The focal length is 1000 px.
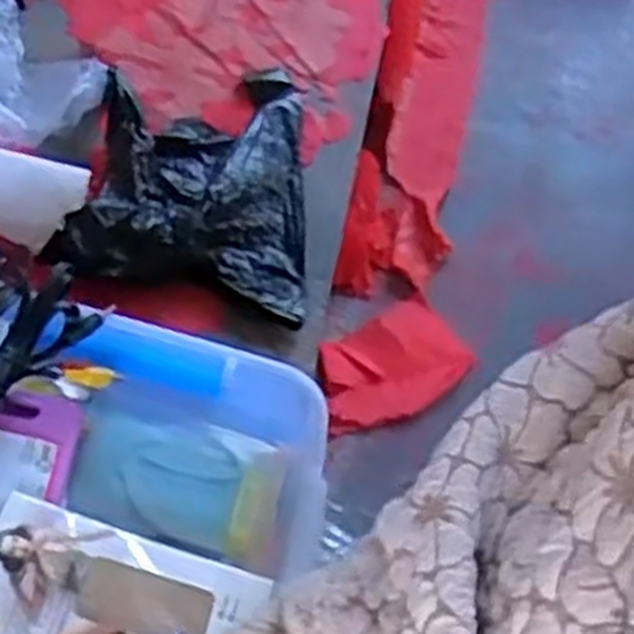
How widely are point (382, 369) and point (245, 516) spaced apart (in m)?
0.41

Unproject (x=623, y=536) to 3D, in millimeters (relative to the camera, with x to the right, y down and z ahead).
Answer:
(59, 42, 212)

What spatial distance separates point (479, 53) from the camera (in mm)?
1364

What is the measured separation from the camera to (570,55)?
4.539ft

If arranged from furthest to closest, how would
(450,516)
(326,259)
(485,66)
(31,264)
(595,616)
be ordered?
(485,66), (326,259), (31,264), (450,516), (595,616)

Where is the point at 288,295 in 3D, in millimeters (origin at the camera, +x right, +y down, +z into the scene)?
(-22, -17, 768)

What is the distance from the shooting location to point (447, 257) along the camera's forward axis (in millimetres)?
1074

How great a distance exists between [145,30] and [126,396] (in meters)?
0.47

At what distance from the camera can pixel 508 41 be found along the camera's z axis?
140.5 centimetres

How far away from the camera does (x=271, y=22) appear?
982mm

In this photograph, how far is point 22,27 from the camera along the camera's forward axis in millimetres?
893

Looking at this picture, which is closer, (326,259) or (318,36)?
(326,259)

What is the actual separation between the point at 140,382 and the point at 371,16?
55.8 cm

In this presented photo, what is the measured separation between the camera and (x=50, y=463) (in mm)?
549

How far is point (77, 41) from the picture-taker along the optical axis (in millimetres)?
904

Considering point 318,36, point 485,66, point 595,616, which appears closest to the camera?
point 595,616

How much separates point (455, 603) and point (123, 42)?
783 mm

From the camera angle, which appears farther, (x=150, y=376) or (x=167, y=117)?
(x=167, y=117)

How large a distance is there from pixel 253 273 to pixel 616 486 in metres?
0.56

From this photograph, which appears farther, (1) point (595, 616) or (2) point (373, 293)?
(2) point (373, 293)

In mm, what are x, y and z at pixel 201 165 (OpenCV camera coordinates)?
(-97, -127, 831)

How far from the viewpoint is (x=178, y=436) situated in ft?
1.94

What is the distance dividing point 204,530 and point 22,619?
11.1cm
